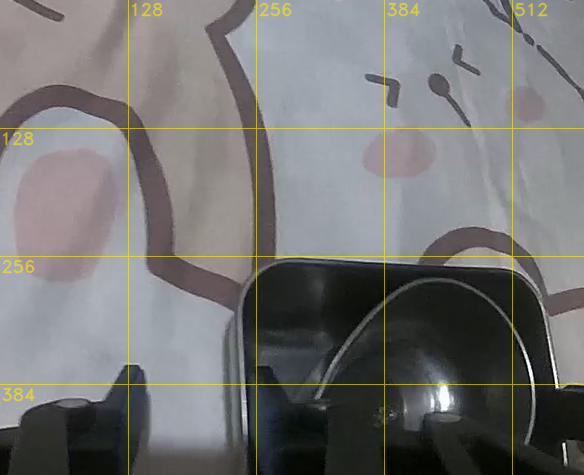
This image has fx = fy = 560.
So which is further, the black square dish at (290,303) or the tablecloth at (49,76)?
The tablecloth
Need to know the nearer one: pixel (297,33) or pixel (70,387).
Pixel (70,387)
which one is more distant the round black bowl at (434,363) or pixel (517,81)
Pixel (517,81)
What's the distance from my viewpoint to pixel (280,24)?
308 mm
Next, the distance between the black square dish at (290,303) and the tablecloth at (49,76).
157 mm
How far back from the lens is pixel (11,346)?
186 mm
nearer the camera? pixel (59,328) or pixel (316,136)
Pixel (59,328)
